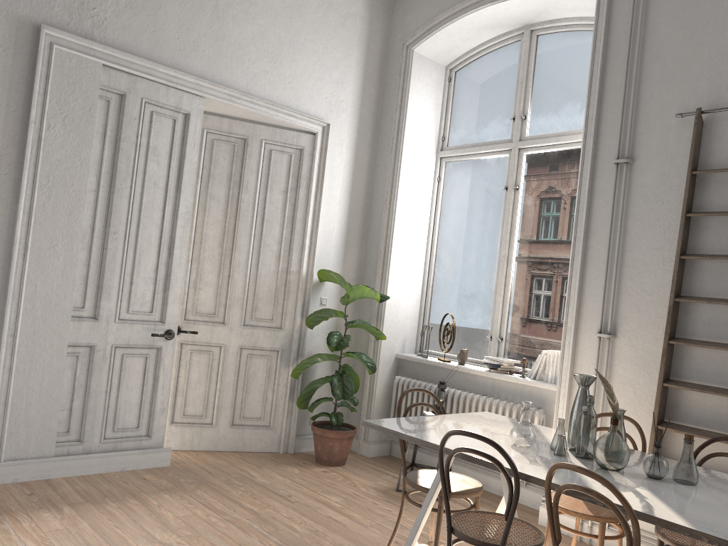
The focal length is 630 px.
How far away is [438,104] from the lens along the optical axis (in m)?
6.05

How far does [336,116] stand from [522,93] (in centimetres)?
164

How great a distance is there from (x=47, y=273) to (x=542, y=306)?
3664 mm

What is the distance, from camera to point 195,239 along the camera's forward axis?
5252 millimetres

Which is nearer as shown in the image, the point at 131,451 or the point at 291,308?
the point at 131,451

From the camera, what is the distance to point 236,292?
5347 millimetres

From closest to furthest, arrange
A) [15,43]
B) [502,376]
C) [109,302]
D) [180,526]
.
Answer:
1. [180,526]
2. [15,43]
3. [109,302]
4. [502,376]

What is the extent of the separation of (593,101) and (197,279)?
3348 millimetres

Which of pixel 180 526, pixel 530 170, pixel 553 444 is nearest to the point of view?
pixel 553 444

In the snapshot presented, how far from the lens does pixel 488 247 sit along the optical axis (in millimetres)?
5577

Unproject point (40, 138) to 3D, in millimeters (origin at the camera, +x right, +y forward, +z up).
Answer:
(-2083, 4056, 902)

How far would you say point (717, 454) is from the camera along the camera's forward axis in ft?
10.8

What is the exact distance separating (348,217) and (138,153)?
2004mm

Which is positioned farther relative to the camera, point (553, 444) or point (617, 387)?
point (617, 387)

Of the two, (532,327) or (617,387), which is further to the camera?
(532,327)

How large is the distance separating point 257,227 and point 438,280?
176cm

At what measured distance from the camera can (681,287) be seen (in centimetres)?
383

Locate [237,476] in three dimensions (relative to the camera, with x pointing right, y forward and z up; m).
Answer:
(-0.94, 4.68, -1.47)

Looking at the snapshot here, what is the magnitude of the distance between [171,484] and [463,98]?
4182 millimetres

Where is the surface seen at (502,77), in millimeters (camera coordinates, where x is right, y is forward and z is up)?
(1244, 5641, 1801)

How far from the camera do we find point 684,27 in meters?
3.99

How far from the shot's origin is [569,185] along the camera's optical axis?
5.05 metres

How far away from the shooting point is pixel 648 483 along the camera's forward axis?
269cm
